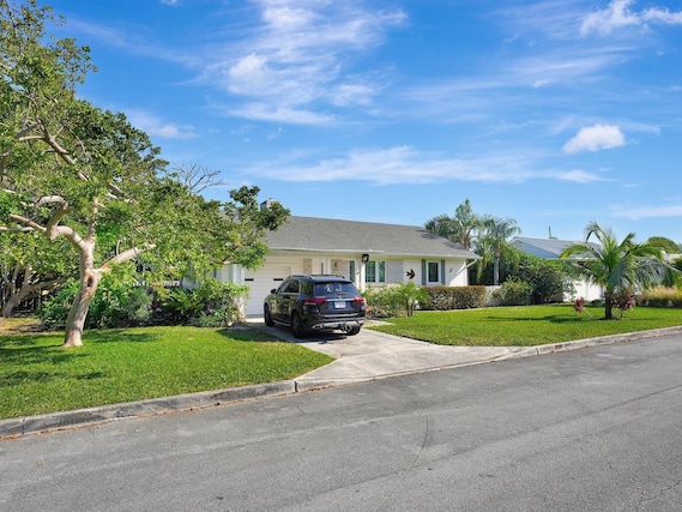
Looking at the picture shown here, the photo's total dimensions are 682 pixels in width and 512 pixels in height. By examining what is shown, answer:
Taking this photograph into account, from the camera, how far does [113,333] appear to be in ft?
40.4

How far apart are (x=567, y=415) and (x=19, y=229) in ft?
33.0

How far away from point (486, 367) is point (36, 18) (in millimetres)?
13209

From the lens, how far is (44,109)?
8124 millimetres

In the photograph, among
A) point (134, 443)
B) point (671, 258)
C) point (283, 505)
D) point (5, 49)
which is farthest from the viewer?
point (671, 258)

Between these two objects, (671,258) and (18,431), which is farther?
(671,258)

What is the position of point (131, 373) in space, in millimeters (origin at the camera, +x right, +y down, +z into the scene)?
(-3538, 1981, 7577)

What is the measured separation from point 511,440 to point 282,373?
4.03 m

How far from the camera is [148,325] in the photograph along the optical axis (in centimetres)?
1450

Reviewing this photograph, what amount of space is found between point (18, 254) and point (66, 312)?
2.77 metres

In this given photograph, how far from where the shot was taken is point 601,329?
1354 centimetres

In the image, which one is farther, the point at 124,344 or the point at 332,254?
the point at 332,254

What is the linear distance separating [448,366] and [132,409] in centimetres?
572

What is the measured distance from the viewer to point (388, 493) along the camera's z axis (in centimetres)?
359

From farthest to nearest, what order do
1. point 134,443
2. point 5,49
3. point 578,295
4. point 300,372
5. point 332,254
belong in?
1. point 578,295
2. point 332,254
3. point 5,49
4. point 300,372
5. point 134,443

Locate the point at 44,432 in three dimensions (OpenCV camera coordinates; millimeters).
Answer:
(-3508, 2088, 5327)

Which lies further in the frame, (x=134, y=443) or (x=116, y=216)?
(x=116, y=216)

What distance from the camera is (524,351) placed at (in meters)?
10.2

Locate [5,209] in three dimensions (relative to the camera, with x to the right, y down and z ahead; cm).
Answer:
(-505, -70, 676)

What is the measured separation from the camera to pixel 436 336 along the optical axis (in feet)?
39.8

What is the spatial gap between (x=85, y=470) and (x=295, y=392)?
3343 millimetres

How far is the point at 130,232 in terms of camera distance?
869 cm

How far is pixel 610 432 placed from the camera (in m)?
4.91
